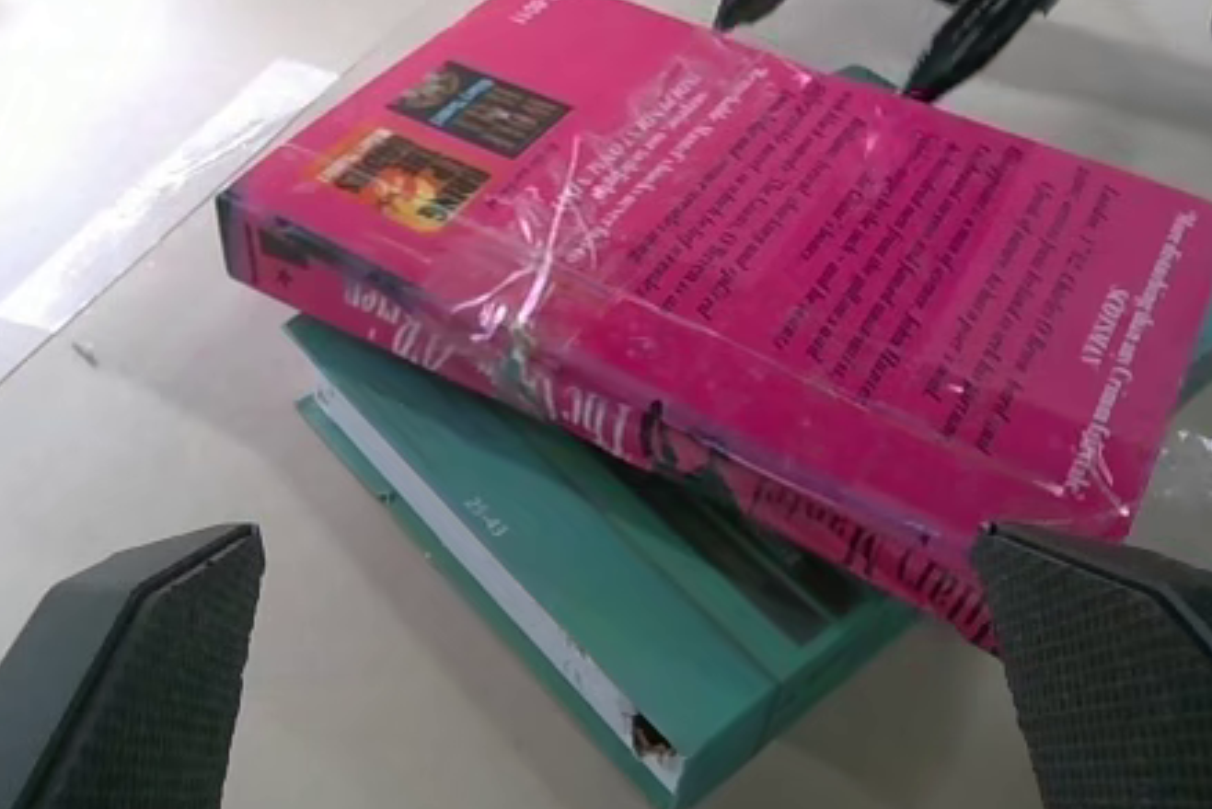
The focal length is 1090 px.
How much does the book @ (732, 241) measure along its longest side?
Physically, the book @ (732, 241) is about 23.0 cm in length.
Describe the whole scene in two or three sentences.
A bright pink book with a creased plastic cover lies at an angle on top of a green book on a pale surface. Two dark gripper fingers reach in from the lower left and lower right. Some black objects are partly visible at the top edge, and a strip of shiny tape is at the upper left.
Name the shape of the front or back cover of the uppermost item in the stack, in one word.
Rectangular
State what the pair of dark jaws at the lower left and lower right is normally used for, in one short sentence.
They are used to grasp and hold objects.
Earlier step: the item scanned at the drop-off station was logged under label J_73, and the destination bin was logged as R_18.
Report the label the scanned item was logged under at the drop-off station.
The scanned item was logged under label J_73.
